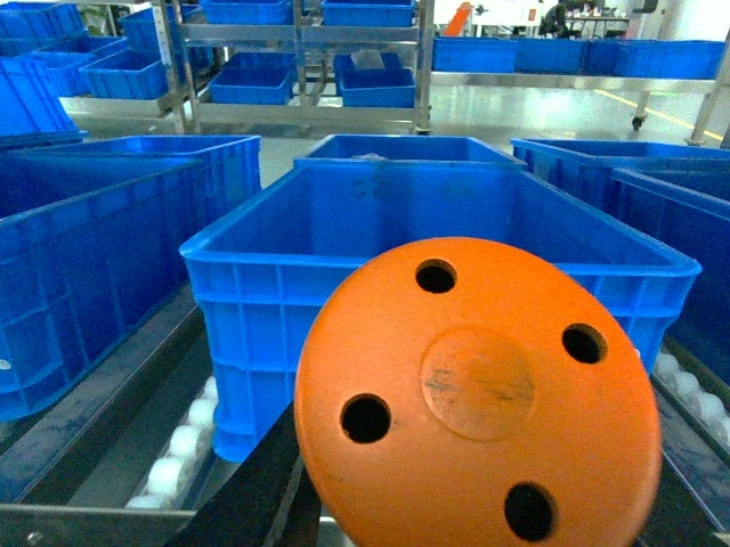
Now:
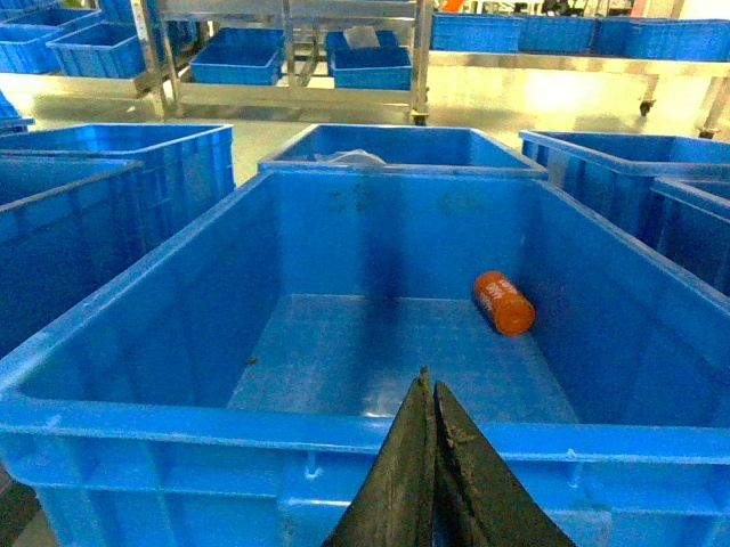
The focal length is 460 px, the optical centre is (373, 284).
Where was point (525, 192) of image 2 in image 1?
[508, 178]
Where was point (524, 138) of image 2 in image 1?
[514, 144]
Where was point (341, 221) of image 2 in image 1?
[361, 204]
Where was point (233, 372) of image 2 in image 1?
hidden
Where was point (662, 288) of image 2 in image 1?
[591, 225]
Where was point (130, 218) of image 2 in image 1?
[192, 203]
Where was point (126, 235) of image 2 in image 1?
[189, 216]
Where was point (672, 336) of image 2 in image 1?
[596, 255]
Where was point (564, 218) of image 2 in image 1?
[535, 194]
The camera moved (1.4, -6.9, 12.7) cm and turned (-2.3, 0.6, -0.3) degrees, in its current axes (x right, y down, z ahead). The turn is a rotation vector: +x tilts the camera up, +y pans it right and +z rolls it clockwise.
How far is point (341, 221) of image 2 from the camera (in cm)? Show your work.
In image 1: (361, 204)
Lens distortion: small
Corrected for the turn = (361, 204) rotated by (2.3, -0.6, 0.3) degrees = (357, 185)
Shift in y = 185 - 221 = -36 px
Pixels from centre = 185 - 284 = -99 px
Depth = (focal length * move down - pixels from centre * move ahead) / shift = (460 * (-6.9) - (-99) * 12.7) / (-36) = (-3174 - (-1257.3)) / (-36) = -1916.7 / (-36) = 53.2 cm
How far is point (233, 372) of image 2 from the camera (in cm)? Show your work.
In image 1: hidden, so can't triangulate
Depth by eye ~ 40.1 cm
